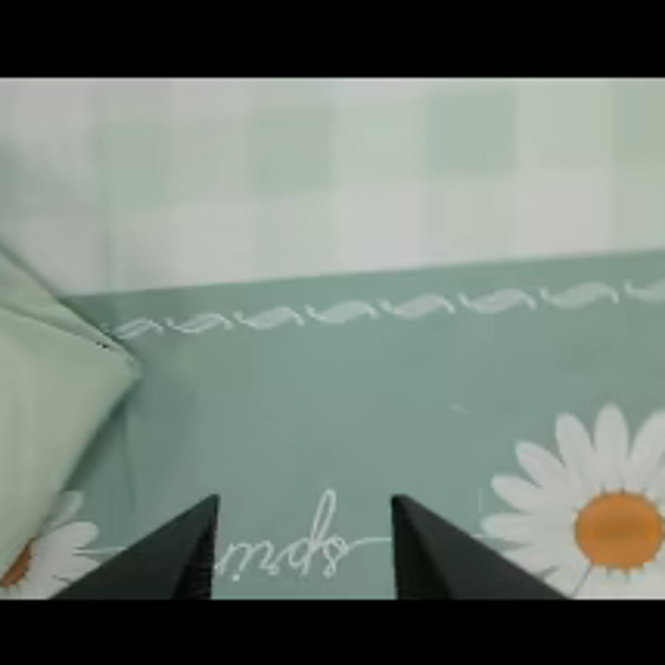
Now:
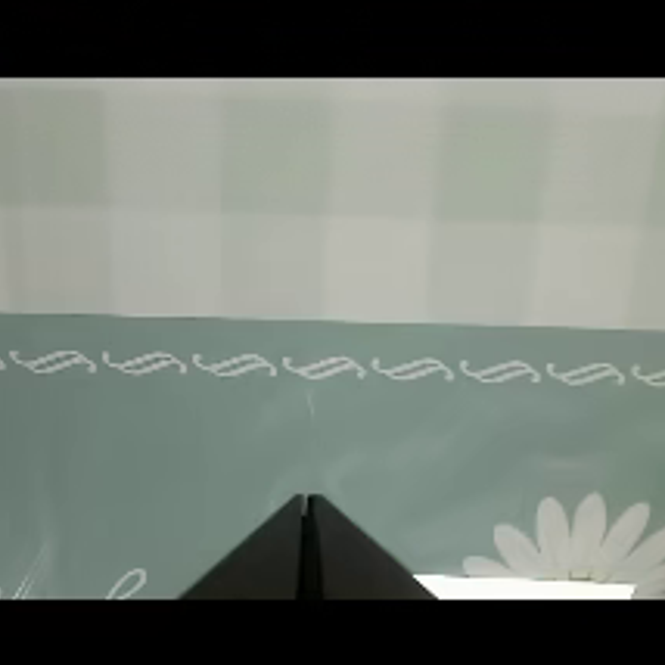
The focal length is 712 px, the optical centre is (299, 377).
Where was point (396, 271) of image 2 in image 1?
[392, 224]
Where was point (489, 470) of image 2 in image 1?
[504, 391]
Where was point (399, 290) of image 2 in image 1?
[397, 239]
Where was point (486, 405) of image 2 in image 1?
[490, 331]
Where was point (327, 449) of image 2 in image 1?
[357, 382]
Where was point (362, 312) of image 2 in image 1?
[369, 261]
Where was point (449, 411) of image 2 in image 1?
[457, 340]
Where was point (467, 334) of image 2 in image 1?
[462, 269]
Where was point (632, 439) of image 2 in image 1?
[636, 350]
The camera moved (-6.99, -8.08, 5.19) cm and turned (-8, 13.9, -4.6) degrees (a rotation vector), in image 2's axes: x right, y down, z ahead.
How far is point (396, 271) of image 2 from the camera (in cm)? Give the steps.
In image 1: (392, 224)
Lens distortion: small
Without the rotation = (392, 224) rotated by (8, -13.9, 4.6) degrees = (235, 118)
Parallax in x = 235 - 396 = -161 px
Pixels from centre = 235 - 299 = -64 px
Depth = (focal length * move right - pixels from centre * move ahead) / parallax = (712 * (-6.99) - (-64) * 5.19) / (-161) = (-4976.88 - (-332.16)) / (-161) = -4644.72 / (-161) = 28.8 cm
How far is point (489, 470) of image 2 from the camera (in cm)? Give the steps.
In image 1: (504, 391)
Lens distortion: small
Without the rotation = (504, 391) rotated by (8, -13.9, 4.6) degrees = (329, 301)
Parallax in y = 301 - 470 = -169 px
Pixels from centre = 301 - 377 = -76 px
Depth = (focal length * move down - pixels from centre * move ahead) / parallax = (712 * (-8.08) - (-76) * 5.19) / (-169) = (-5752.96 - (-394.44)) / (-169) = -5358.52 / (-169) = 31.7 cm
